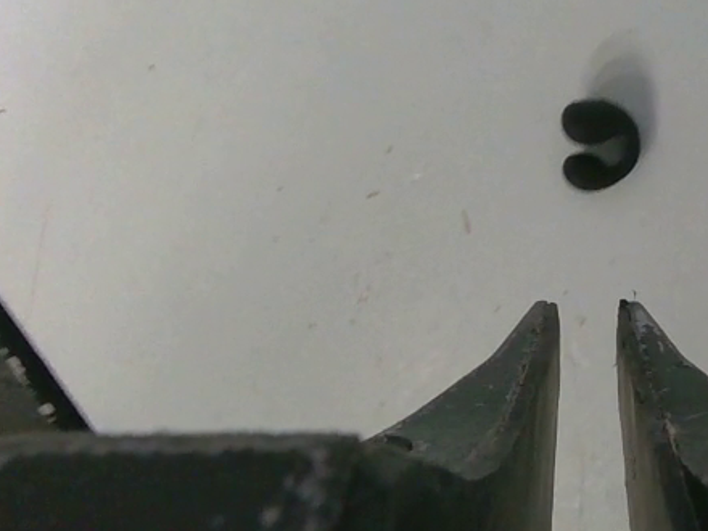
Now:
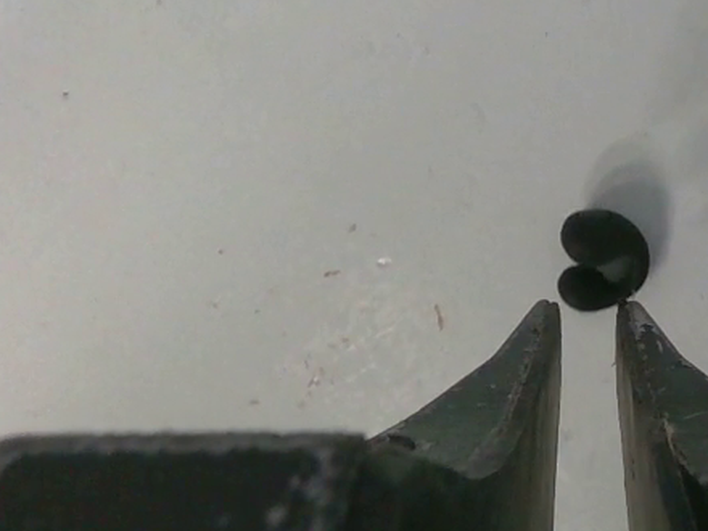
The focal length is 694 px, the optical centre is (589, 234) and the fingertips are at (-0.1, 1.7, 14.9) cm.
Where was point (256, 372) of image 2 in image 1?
[315, 295]
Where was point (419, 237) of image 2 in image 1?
[444, 149]
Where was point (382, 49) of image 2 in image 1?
out of view
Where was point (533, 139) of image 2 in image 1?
[534, 41]
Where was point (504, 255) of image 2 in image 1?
[516, 155]
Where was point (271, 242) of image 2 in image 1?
[321, 173]
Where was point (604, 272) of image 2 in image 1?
[602, 157]
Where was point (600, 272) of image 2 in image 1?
[599, 157]
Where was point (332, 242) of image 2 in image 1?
[372, 165]
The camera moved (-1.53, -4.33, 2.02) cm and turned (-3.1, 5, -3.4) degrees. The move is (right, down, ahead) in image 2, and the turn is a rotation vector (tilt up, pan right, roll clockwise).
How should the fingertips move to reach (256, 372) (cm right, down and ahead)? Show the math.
In image 1: (315, 295)
Lens distortion: small
Corrected for the turn = (315, 295) rotated by (3.1, -5, 3.4) degrees = (241, 240)
Shift in y = 240 - 372 = -132 px
Pixels from centre = 240 - 234 = 6 px
Depth = (focal length × move down - pixels from centre × move ahead) / shift = (694 × (-4.33) - 6 × 2.02) / (-132) = (-3005.02 - 12.12) / (-132) = -3017.14 / (-132) = 22.9 cm
Right of the camera = (x - centre x) × depth / focal length = (256 - 589) × 22.9 / 694 = -11.0 cm
Down from the camera = (y - centre y) × depth / focal length = (372 - 234) × 22.9 / 694 = 4.6 cm
Offset = (right, down, depth) - fingertips = (-11.0, 4.6, 22.9) - (-0.1, 1.7, 14.9) = (-10.9, 2.9, 8.0) cm
Would closing now pinch that exact spot? no
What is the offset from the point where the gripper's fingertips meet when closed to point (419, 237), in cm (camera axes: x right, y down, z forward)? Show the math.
In image 1: (444, 149)
Lens distortion: small
Corrected for the turn = (444, 149) rotated by (3.1, -5, 3.4) degrees = (385, 98)
Shift in y = 98 - 237 = -139 px
Pixels from centre = 98 - 234 = -136 px
Depth = (focal length × move down - pixels from centre × move ahead) / shift = (694 × (-4.33) - (-136) × 2.02) / (-139) = (-3005.02 - (-274.72)) / (-139) = -2730.3 / (-139) = 19.6 cm
Right of the camera = (x - centre x) × depth / focal length = (419 - 589) × 19.6 / 694 = -4.8 cm
Down from the camera = (y - centre y) × depth / focal length = (237 - 234) × 19.6 / 694 = 0.1 cm
Offset = (right, down, depth) - fingertips = (-4.8, 0.1, 19.6) - (-0.1, 1.7, 14.9) = (-4.7, -1.6, 4.7) cm
Would closing now pinch that exact spot? no
